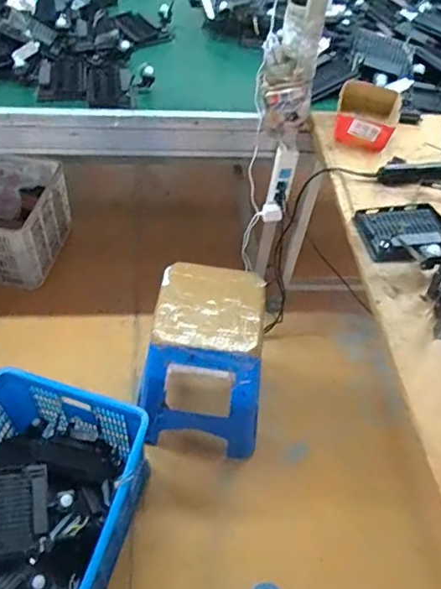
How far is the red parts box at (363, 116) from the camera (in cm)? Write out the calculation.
Opposite edges: (374, 84), (359, 149)
Real size ≈ 16.7 cm
Apparent size = √((374 - 359)² + (149 - 84)²) = 67 px
Focal length ≈ 500 px
Distance from the camera = focal length × real size / apparent size = 500 × 16.7 / 67 = 124.6 cm
